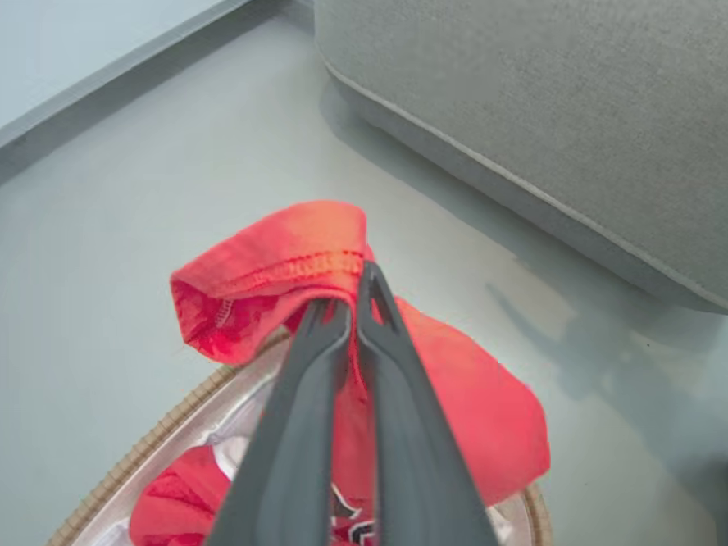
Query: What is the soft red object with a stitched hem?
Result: It is a piece of red clothing.
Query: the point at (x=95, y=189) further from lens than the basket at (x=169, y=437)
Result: Yep.
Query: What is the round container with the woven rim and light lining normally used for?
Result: It is normally used for holding things such as laundry.
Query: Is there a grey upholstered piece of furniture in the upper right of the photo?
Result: Yes, there is a grey upholstered piece of furniture in the upper right.
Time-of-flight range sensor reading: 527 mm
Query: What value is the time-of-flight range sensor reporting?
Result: The time-of-flight range sensor is reporting 527 mm.
